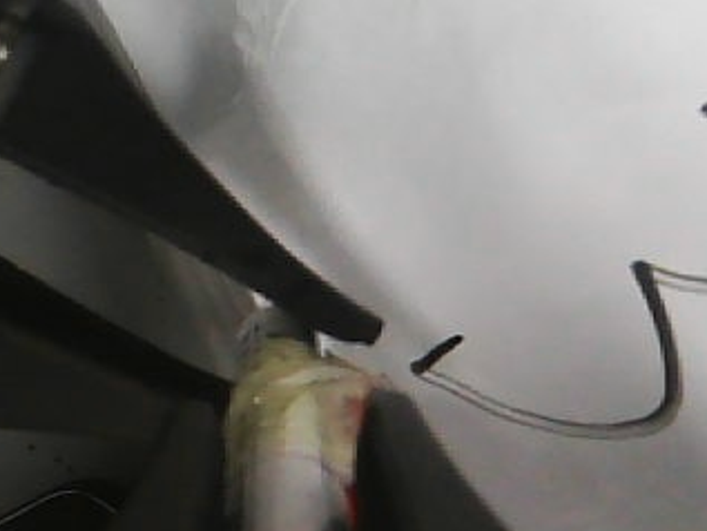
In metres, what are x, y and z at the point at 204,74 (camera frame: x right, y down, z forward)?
(-0.038, -0.048, 0.272)

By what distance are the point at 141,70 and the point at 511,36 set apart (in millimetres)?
114

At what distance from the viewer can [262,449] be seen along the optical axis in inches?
4.27

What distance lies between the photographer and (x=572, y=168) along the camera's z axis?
0.690ft

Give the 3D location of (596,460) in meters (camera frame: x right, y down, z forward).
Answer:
(0.046, 0.037, 0.215)

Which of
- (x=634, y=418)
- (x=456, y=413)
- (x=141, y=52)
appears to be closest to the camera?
(x=634, y=418)

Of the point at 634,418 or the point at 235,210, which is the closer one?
the point at 235,210

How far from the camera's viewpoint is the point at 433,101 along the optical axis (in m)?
0.228

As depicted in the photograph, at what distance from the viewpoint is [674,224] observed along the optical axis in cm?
19.9

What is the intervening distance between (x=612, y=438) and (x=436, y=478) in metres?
0.125

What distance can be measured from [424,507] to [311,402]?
0.030 meters

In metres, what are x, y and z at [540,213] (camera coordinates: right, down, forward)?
(0.037, -0.010, 0.216)

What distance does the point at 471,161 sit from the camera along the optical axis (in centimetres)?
22.4

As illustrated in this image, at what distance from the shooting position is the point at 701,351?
0.199m

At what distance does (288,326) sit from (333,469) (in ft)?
0.217

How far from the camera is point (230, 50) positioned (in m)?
0.266

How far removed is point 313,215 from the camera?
253 mm

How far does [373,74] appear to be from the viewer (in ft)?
0.780

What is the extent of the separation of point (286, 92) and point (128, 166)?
0.098 meters

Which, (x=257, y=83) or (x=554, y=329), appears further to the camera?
(x=257, y=83)

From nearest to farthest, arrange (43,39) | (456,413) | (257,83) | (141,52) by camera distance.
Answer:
1. (43,39)
2. (456,413)
3. (257,83)
4. (141,52)

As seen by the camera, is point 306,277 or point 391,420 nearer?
point 391,420

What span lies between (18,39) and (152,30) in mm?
135
